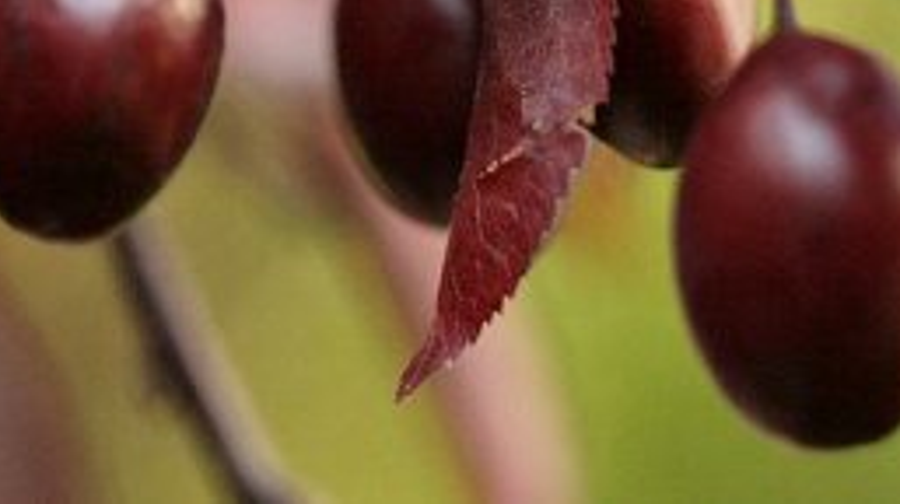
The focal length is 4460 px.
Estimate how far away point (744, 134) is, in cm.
25.5
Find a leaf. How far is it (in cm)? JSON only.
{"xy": [527, 43], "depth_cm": 28.3}
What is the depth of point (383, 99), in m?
0.302
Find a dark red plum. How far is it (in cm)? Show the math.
Pixel: (807, 239)
Edges: (803, 442), (810, 36)
Size in the image = sqrt((810 - 803)^2 + (442 - 36)^2) = 406 px
Actual size ≈ 2.3 cm
Distance from the camera = focal length * actual size / size in the image = 4460 * 2.3 / 406 = 25.3 cm
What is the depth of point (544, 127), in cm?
28.0
